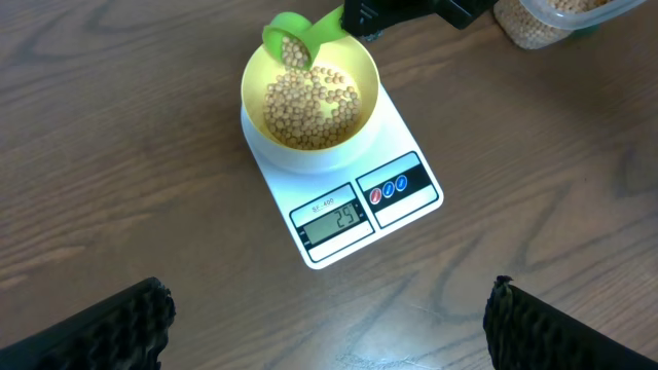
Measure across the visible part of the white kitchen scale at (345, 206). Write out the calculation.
Physical span ≈ 15.1 cm
Edges: (277, 205), (413, 137)
Span in pixels = √((413 − 277)² + (205 − 137)²) = 152 px
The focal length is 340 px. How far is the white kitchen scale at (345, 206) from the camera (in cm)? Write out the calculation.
Depth = focal length × physical span ÷ span in pixels = 340 × 15.1 ÷ 152 = 33.8 cm
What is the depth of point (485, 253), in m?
0.333
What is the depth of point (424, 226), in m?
0.339
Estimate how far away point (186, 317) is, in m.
0.320
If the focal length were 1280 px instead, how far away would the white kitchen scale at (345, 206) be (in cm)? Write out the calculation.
Depth = focal length × physical span ÷ span in pixels = 1280 × 15.1 ÷ 152 = 127.2 cm
